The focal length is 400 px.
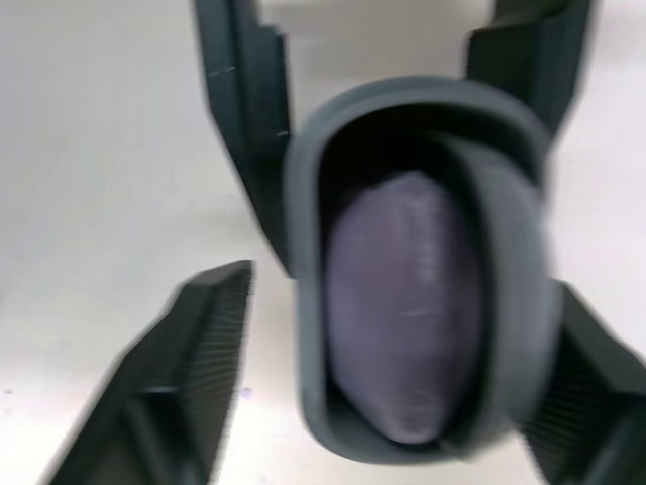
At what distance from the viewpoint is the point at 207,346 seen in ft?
0.21

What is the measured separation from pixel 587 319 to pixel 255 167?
0.07 m

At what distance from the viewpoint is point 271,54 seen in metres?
0.07

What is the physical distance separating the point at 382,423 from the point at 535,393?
2.6 cm

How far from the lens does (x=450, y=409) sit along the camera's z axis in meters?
0.06

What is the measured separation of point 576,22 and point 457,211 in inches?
1.77

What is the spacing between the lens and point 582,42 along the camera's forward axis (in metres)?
0.07

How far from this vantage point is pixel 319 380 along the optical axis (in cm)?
7.2

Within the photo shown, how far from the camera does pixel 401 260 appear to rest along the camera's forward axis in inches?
2.39

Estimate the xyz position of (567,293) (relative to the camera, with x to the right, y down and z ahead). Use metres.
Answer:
(0.046, 0.010, 0.074)

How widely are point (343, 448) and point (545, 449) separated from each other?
3.5 centimetres

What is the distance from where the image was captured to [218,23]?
2.74 inches

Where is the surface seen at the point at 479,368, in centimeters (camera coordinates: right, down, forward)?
(2.4, 1.9, 6.1)

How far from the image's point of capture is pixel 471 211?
60 mm

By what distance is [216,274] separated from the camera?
0.272 ft

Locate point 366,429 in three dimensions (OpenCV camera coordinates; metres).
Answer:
(0.008, 0.034, 0.071)

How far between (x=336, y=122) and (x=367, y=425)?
56mm
